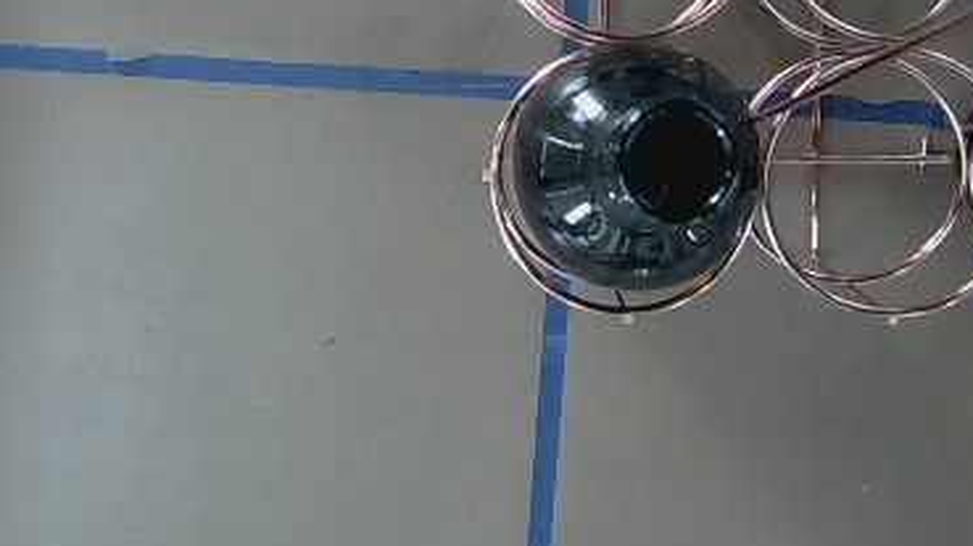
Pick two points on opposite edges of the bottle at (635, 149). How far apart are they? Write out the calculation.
Real size ≈ 6.9 cm
Edge pixels: (635, 43), (635, 288)
Size in pixels = 288 - 43 = 245 px
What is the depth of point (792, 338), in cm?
50.6
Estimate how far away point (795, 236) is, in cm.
50.3
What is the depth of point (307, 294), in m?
0.503
